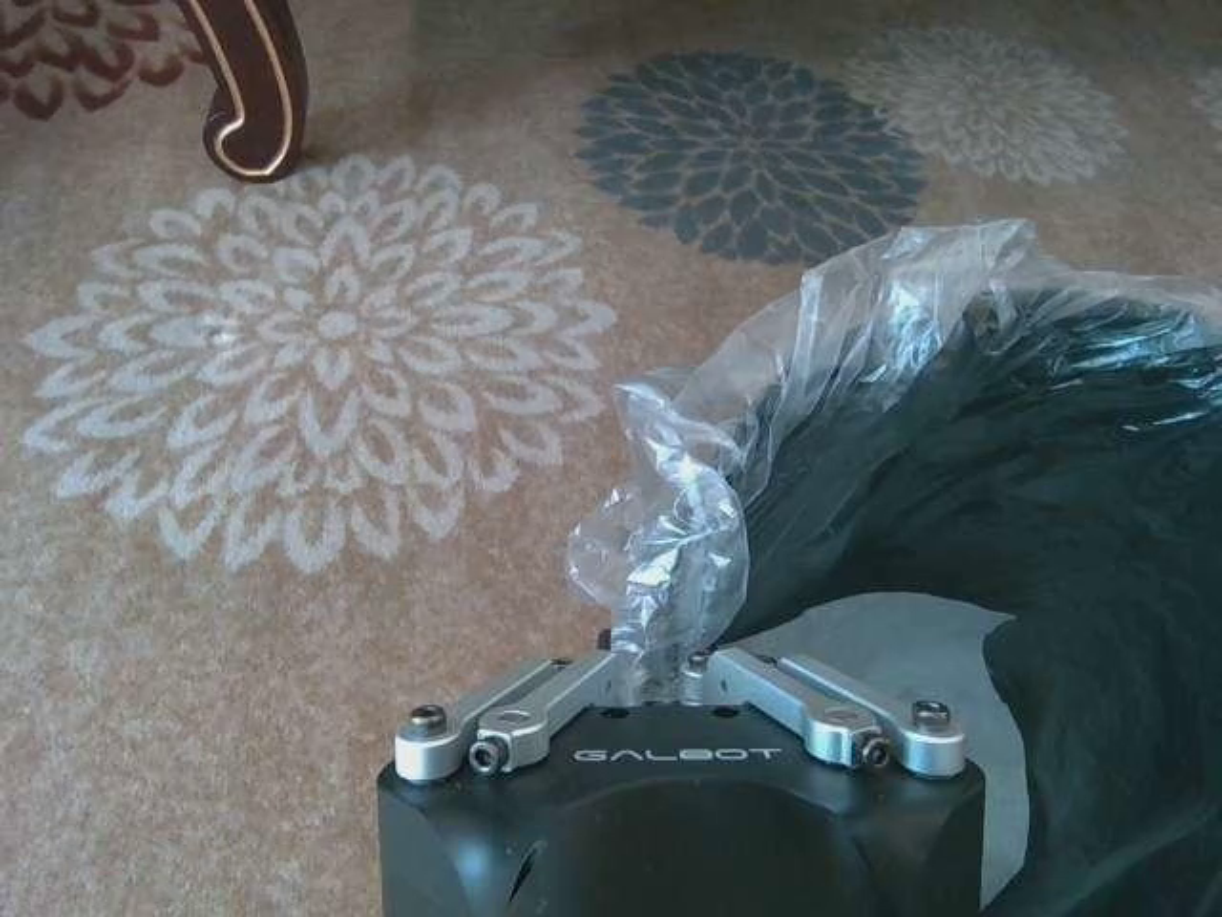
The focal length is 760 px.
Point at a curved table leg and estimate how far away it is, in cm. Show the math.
Position in the image: (249, 37)
Edges: (216, 92), (304, 76)
Span in pixels = √((304 − 216)² + (92 − 76)²) = 89 px
True span ≈ 7.5 cm
Depth = focal length × true span ÷ span in pixels = 760 × 7.5 ÷ 89 = 64.0 cm
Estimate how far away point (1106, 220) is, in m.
0.794
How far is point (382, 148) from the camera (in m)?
0.745
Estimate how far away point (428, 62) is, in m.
0.837
